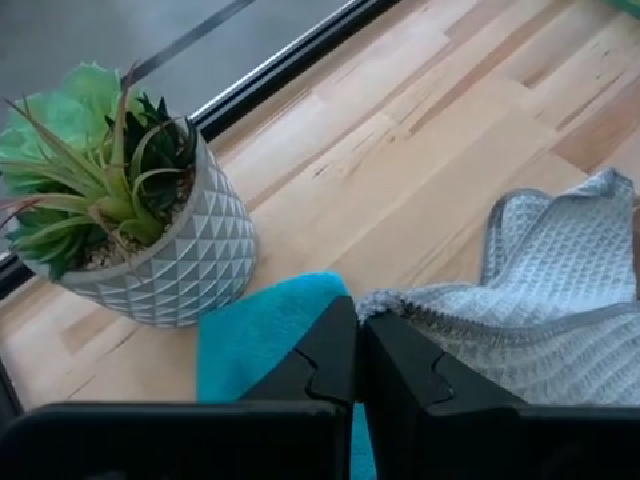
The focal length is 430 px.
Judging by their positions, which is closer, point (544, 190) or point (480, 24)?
point (544, 190)

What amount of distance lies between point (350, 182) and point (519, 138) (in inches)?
6.16

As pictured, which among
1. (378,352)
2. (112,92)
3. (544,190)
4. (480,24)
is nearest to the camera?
(378,352)

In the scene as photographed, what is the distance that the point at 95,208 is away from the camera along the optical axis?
225 millimetres

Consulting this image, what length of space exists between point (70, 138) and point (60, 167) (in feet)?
0.078

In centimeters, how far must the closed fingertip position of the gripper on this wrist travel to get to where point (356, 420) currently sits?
20.2

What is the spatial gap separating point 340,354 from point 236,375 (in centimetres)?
24.1

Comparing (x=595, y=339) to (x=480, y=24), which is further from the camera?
(x=480, y=24)

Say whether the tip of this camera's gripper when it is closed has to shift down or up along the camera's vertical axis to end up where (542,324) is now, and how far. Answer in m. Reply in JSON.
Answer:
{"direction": "down", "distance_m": 0.040}

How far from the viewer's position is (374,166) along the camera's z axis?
1.295 ft

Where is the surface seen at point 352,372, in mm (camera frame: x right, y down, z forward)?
(5, 22, 72)

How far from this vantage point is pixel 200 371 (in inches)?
12.08

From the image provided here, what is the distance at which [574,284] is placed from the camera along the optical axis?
312 mm

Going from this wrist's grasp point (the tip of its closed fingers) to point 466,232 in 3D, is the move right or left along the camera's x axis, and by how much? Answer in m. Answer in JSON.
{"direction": "right", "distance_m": 0.109}

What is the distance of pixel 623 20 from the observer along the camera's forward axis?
424mm

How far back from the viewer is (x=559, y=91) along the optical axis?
1.312 feet

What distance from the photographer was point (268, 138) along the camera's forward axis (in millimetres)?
427

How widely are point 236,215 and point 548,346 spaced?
24.1 cm

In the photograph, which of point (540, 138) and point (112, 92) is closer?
point (112, 92)

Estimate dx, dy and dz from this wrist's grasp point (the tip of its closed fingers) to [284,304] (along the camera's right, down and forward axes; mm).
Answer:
(-37, 27, 206)

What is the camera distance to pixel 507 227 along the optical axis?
1.134ft

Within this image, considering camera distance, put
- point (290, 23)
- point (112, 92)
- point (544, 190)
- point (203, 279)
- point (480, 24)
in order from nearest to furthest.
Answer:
point (112, 92)
point (203, 279)
point (544, 190)
point (480, 24)
point (290, 23)

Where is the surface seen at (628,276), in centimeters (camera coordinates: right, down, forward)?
(22.5, 2.7, 31.0)

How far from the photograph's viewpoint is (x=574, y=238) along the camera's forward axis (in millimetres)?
328

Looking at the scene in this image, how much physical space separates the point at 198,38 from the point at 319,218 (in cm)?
180.2

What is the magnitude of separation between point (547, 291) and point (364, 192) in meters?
0.166

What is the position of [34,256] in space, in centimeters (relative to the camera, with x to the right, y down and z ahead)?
(-16.4, 1.0, 24.7)
